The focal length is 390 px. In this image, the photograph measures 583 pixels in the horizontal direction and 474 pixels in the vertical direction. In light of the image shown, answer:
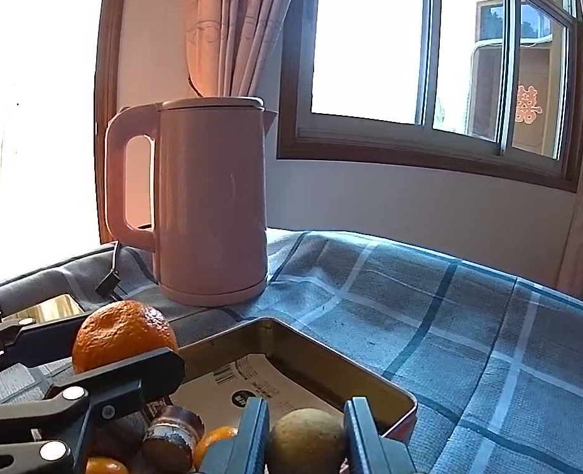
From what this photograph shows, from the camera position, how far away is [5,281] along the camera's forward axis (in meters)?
0.387

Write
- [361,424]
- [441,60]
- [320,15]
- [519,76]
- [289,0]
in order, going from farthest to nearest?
1. [519,76]
2. [441,60]
3. [320,15]
4. [289,0]
5. [361,424]

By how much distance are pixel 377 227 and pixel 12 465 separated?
1403 millimetres

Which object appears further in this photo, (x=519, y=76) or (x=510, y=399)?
(x=519, y=76)

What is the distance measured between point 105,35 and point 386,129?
100.3 cm

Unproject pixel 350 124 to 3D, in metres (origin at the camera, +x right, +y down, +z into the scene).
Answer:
(0.204, -0.403, 1.315)

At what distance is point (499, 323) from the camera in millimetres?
353

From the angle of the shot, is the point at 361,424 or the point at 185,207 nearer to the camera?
the point at 361,424

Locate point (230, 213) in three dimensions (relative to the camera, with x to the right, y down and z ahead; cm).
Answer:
(-6.7, -2.7, 42.0)

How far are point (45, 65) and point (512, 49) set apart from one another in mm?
1891

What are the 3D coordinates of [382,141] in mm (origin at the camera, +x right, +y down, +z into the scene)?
(326, -357, 1364)

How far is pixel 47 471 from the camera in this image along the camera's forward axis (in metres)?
0.064

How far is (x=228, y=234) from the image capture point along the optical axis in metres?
0.423

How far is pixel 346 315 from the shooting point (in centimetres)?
40.4

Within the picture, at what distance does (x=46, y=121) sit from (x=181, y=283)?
0.919 m

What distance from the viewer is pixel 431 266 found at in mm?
429

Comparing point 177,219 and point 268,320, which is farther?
point 177,219

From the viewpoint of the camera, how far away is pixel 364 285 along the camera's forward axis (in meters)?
0.433

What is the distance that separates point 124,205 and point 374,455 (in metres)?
0.409

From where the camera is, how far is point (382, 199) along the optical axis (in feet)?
4.531

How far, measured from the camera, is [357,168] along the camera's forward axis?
1307 millimetres

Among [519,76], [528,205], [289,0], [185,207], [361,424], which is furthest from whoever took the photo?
[528,205]

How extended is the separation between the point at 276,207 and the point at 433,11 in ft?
3.421
